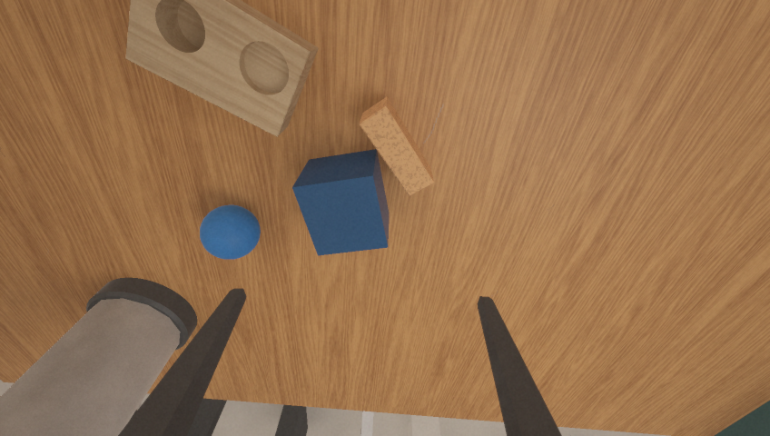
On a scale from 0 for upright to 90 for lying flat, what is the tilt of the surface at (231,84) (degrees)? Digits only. 90
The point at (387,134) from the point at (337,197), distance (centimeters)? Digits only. 4.6
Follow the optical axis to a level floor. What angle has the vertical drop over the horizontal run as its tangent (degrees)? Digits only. 57
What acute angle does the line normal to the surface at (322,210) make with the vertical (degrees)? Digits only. 0
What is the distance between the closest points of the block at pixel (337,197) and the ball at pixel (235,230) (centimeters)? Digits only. 4.7
